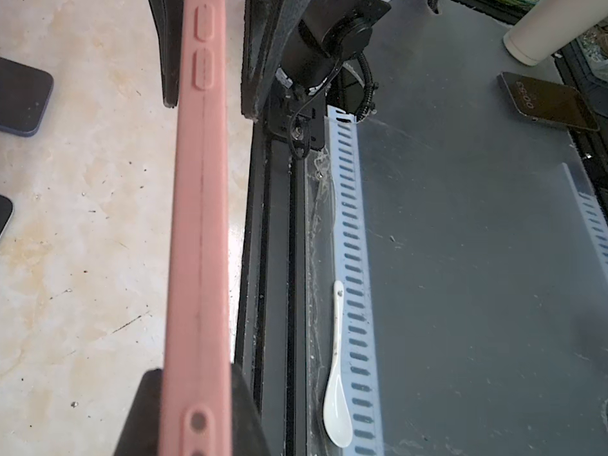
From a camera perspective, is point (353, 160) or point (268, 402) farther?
point (353, 160)

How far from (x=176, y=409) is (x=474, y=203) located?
57.9cm

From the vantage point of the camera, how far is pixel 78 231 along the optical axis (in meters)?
0.34

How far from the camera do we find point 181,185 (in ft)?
0.26

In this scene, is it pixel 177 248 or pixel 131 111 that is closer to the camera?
pixel 177 248

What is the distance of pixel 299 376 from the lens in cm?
40.0

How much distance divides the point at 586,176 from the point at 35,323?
0.75 meters

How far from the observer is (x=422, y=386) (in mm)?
460

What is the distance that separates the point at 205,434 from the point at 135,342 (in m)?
0.30

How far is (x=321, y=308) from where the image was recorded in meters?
0.43

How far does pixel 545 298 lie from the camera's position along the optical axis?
1.946 feet

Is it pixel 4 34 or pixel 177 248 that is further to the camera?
pixel 4 34

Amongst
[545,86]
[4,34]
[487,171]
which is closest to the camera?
[4,34]

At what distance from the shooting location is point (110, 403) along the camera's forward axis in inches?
12.33

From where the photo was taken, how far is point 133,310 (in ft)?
1.12

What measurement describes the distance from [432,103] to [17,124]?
0.54 meters

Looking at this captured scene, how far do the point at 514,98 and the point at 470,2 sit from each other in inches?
8.92

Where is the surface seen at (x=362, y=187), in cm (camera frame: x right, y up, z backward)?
(6.0, 4.6, -52.2)

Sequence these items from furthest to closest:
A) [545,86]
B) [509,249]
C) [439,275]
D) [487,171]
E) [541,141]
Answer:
[545,86] → [541,141] → [487,171] → [509,249] → [439,275]

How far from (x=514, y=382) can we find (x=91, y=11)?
0.57m

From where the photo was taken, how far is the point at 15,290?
0.30 m

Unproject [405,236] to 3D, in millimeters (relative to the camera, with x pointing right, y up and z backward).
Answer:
(100, -3, -524)

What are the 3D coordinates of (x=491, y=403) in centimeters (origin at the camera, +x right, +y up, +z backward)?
(15.9, -14.4, -49.2)
